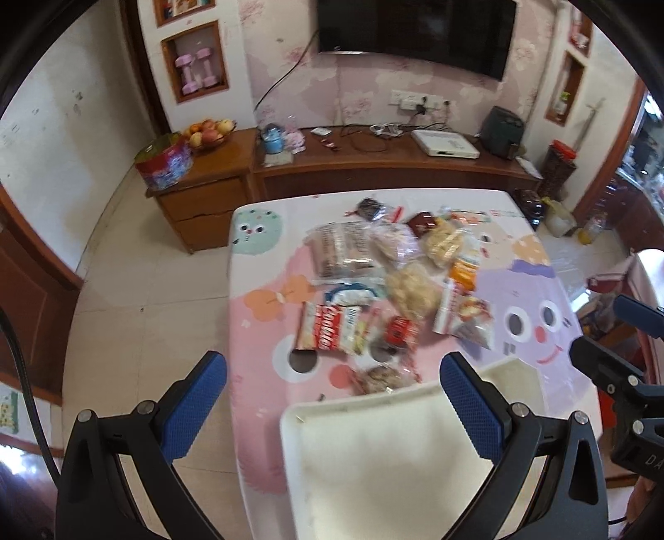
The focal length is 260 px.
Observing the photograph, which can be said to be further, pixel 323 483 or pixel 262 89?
pixel 262 89

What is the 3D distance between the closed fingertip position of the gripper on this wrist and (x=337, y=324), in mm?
199

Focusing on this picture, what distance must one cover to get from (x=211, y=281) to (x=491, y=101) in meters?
1.984

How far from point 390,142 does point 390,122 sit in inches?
9.09

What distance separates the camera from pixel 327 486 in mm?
242

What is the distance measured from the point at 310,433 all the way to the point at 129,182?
2.634 meters

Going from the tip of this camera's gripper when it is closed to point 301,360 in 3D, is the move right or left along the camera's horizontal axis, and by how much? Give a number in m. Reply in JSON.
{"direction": "left", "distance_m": 0.040}

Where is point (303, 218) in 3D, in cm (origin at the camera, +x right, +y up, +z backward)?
(-4.9, 11.6, -46.8)

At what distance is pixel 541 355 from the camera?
31.6cm

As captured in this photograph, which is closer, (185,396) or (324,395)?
(185,396)

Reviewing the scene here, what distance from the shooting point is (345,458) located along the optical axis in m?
0.262

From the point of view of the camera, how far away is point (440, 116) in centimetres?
121.4

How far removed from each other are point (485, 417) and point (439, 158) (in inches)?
52.92

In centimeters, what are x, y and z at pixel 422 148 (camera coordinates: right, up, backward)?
(48.4, 69.1, -114.8)

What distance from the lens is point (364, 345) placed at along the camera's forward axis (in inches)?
13.42

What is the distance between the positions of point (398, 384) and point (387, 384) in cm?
1.5

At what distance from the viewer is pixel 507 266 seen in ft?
1.343

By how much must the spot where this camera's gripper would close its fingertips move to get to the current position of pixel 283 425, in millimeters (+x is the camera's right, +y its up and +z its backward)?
(-46, -108, -89)

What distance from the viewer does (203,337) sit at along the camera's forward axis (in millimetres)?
1025

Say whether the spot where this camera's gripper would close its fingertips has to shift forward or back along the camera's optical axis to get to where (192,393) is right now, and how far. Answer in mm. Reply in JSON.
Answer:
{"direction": "back", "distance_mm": 52}

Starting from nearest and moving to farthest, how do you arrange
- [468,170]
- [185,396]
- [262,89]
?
[185,396] < [262,89] < [468,170]

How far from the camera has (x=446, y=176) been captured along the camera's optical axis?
116.1 cm

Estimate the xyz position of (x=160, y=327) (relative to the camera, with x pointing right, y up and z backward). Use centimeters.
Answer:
(-83.9, -23.4, -104.3)

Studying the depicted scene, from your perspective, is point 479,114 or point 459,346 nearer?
point 459,346

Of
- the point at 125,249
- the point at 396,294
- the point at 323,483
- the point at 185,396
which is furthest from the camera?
the point at 125,249

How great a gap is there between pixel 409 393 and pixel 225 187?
39.46 inches

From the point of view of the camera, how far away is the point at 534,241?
44.5cm
